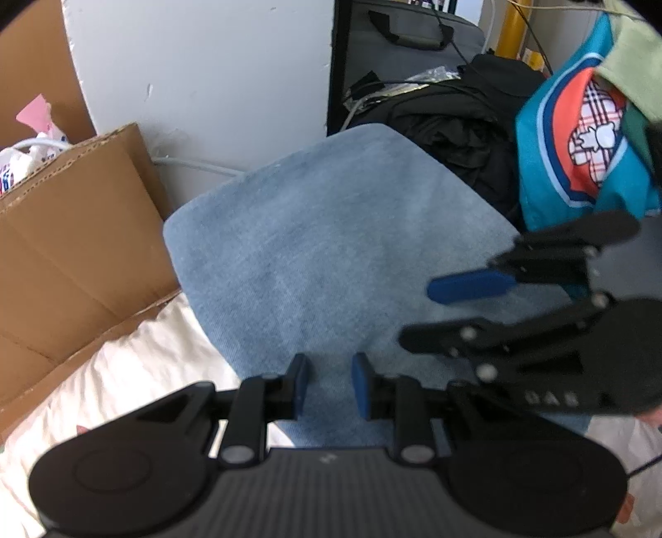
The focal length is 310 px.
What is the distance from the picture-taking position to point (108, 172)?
0.187m

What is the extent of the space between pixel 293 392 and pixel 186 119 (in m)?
0.297

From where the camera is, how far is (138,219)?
0.766 feet

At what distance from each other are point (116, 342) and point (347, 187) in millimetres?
272

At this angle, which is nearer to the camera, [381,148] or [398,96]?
[381,148]

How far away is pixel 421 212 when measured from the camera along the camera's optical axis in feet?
0.692

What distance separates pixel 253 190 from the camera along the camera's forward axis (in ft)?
0.622

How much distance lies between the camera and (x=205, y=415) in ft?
0.255

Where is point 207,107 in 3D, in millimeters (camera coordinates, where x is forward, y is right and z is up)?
(263, -128, 192)

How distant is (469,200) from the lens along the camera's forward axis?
22.9 centimetres

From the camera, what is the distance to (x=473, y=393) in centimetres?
8.4

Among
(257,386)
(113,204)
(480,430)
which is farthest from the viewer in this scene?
(113,204)

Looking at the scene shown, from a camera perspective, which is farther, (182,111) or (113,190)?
(182,111)

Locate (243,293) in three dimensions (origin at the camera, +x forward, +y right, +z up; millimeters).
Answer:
(158, -45, -2)

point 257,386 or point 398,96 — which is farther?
point 398,96

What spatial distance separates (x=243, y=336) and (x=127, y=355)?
0.196 m

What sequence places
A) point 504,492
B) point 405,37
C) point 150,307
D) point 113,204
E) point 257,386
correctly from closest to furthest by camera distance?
point 504,492, point 257,386, point 113,204, point 150,307, point 405,37

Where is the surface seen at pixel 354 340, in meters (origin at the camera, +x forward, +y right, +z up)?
(0.155, 0.013, -0.026)

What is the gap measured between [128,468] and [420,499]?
0.191ft

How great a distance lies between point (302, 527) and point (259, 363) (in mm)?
108

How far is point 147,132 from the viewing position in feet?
0.772

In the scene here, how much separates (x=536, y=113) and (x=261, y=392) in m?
0.307

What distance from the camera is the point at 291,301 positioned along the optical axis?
0.159 metres
